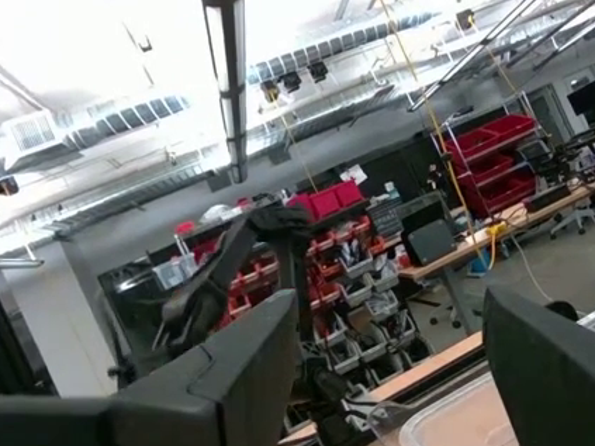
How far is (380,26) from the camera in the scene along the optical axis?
157.93 inches

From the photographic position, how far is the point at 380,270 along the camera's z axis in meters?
2.372

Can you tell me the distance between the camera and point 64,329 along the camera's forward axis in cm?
500.7

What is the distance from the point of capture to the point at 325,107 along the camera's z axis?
473.2 cm

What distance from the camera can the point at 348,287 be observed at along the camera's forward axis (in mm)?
2367

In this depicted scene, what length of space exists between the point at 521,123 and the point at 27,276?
216.34 inches

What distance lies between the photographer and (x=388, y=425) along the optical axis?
683mm

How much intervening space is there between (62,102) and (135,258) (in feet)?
6.069

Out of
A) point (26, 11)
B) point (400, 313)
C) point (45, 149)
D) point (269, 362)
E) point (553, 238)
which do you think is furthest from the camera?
point (553, 238)

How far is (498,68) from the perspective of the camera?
15.861 ft

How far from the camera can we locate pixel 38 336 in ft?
16.368

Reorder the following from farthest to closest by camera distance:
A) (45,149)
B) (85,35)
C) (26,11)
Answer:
(45,149)
(85,35)
(26,11)

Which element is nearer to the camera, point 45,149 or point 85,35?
point 85,35

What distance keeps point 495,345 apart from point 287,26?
4.104 m

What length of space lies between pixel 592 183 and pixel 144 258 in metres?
4.238

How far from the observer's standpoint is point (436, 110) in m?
4.968

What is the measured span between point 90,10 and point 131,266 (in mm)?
2767

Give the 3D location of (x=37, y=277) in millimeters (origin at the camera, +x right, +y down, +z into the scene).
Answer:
(-2727, 583, 5060)

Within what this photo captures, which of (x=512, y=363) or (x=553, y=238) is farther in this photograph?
(x=553, y=238)

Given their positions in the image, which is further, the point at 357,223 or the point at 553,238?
the point at 553,238

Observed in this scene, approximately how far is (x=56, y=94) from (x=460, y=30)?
12.537 ft

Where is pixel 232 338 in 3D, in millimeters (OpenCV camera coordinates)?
(-11, 19, 78)

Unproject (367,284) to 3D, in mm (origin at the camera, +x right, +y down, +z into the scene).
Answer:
(369, 321, 2331)
